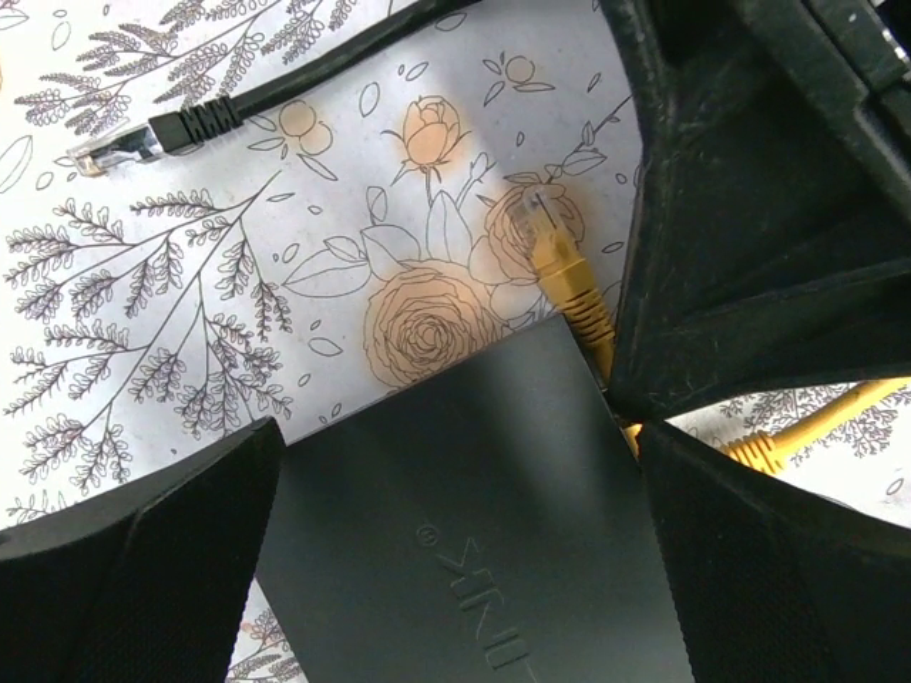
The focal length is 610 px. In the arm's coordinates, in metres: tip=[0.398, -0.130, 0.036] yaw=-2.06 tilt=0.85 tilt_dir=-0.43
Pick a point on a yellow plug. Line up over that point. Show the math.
Yellow plug: pixel (558, 262)
Where the gripper would land: (462, 425)
Offset right in the image ≈ 0.024 m
Offset up in the image ≈ 0.041 m
Image right, in the arm's axes = (cos(yaw), sin(yaw)) = (cos(-2.06), sin(-2.06)) = (-0.470, -0.883)
Image up, in the arm's axes = (-sin(yaw), cos(yaw)) = (0.883, -0.470)
Move = offset right × image right + offset up × image up = 0.024 × (-0.470, -0.883) + 0.041 × (0.883, -0.470) = (0.025, -0.040) m
Target = tip + move = (0.398, -0.130) + (0.025, -0.040) = (0.423, -0.170) m
Distance to move = √(0.025² + (-0.040)²) = 0.047 m
Lined up to begin with (within 0.02 m)? 0.047 ≥ 0.02, so no
